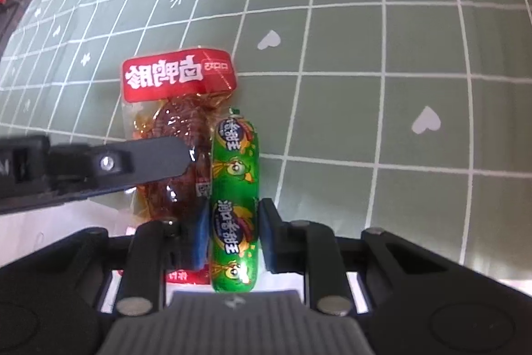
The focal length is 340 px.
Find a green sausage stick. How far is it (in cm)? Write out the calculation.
Location: (234, 199)
Edge pixels: (210, 199), (257, 200)
Size in the image = sqrt((257 - 210)^2 + (200 - 199)^2) = 47 px
True size ≈ 1.8 cm
Distance from the camera = focal length * true size / size in the image = 340 * 1.8 / 47 = 13.0 cm
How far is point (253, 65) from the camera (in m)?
0.20
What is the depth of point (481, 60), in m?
0.14
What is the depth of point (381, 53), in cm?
16.9
